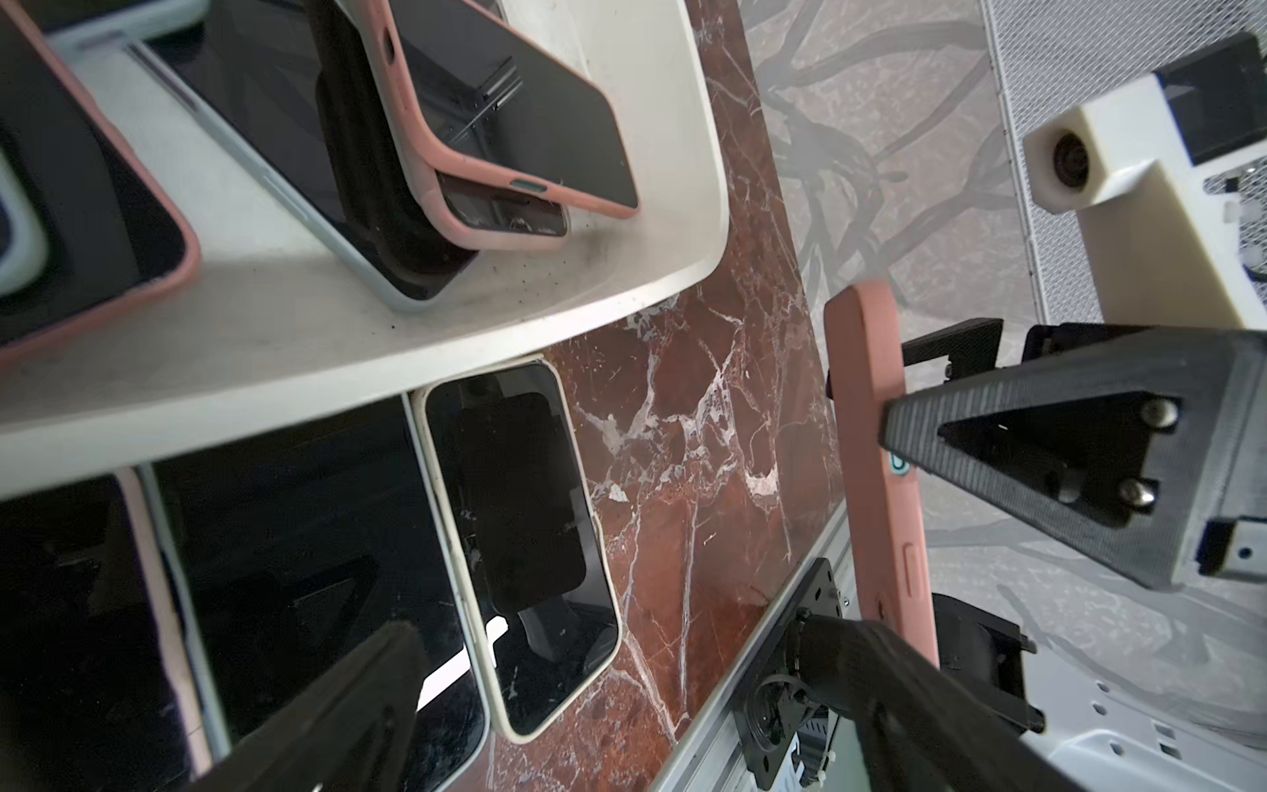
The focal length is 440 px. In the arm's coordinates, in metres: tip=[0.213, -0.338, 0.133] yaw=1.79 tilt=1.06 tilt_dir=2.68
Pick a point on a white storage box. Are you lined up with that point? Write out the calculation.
White storage box: at (274, 344)
Going straight down, the gripper lands at: (412, 596)
Offset right in the picture ~ -0.054 m
Offset up in the picture ~ 0.080 m
Picture right, in the arm's axes = (cos(yaw), sin(yaw)) = (cos(1.79), sin(1.79)) = (-0.217, 0.976)
Picture up, in the arm's axes = (-sin(yaw), cos(yaw)) = (-0.976, -0.217)
Move = offset right * picture right + offset up * picture up = -0.054 * (-0.217, 0.976) + 0.080 * (-0.976, -0.217) = (-0.066, -0.070) m
Goal = tip + move = (0.213, -0.338) + (-0.066, -0.070) = (0.147, -0.408) m
Distance to move = sqrt((-0.066)**2 + (-0.070)**2) = 0.096 m
Lined up (within 0.02 m)? 0.096 >= 0.02, so no
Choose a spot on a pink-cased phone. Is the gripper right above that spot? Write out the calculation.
Pink-cased phone: at (138, 295)
Going straight down, the gripper lands at: (412, 596)
Offset right in the picture ~ -0.086 m
Offset up in the picture ~ 0.078 m
Picture right, in the arm's axes = (cos(yaw), sin(yaw)) = (cos(1.79), sin(1.79)) = (-0.217, 0.976)
Picture up, in the arm's axes = (-sin(yaw), cos(yaw)) = (-0.976, -0.217)
Move = offset right * picture right + offset up * picture up = -0.086 * (-0.217, 0.976) + 0.078 * (-0.976, -0.217) = (-0.057, -0.101) m
Goal = tip + move = (0.213, -0.338) + (-0.057, -0.101) = (0.156, -0.439) m
Distance to move = sqrt((-0.057)**2 + (-0.101)**2) = 0.116 m
Lined up (within 0.02 m)? 0.116 >= 0.02, so no
